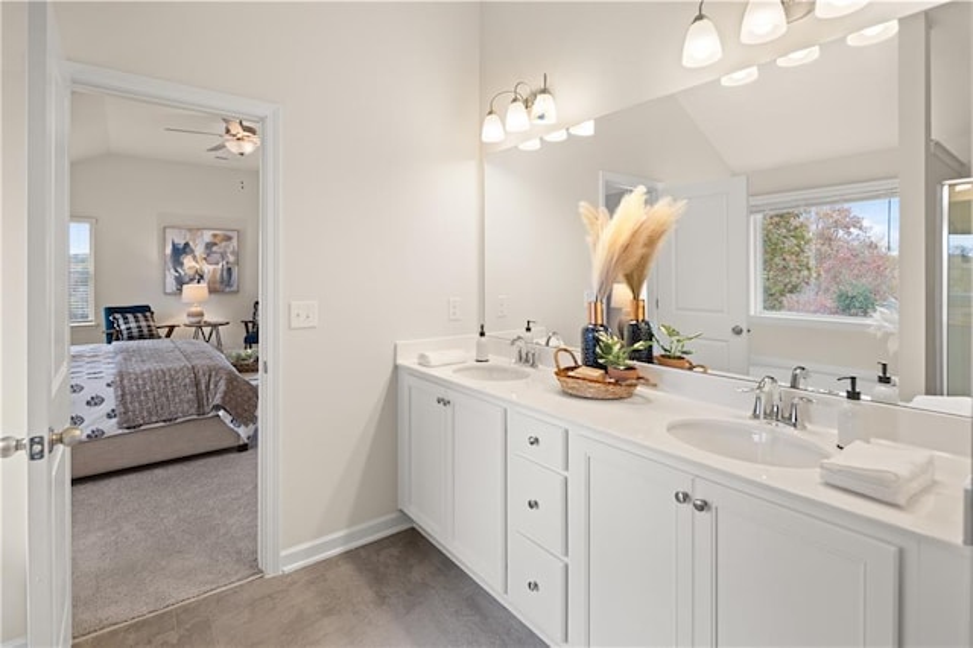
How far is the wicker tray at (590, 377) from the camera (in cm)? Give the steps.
Opposite edges: (553, 357), (633, 395)
Physical size ≈ 31.8 cm
Apparent size = √((633 - 553)² + (395 - 357)²) = 89 px
Focal length ≈ 510 px
Depth = focal length · physical size / apparent size = 510 · 31.8 / 89 = 182.2 cm
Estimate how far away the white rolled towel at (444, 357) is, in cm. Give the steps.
Opposite edges: (417, 360), (470, 355)
Physical size ≈ 26.4 cm
Apparent size = √((470 - 417)² + (360 - 355)²) = 53 px
Depth = focal length · physical size / apparent size = 510 · 26.4 / 53 = 254.0 cm
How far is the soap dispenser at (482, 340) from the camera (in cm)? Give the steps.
Opposite edges: (482, 324), (481, 362)
Physical size ≈ 19.9 cm
Apparent size = √((482 - 481)² + (362 - 324)²) = 38 px
Depth = focal length · physical size / apparent size = 510 · 19.9 / 38 = 267.1 cm
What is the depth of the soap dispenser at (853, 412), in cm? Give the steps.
Opposite edges: (850, 375), (850, 444)
Physical size ≈ 18.0 cm
Apparent size = 444 - 375 = 69 px
Depth = focal length · physical size / apparent size = 510 · 18.0 / 69 = 133.0 cm
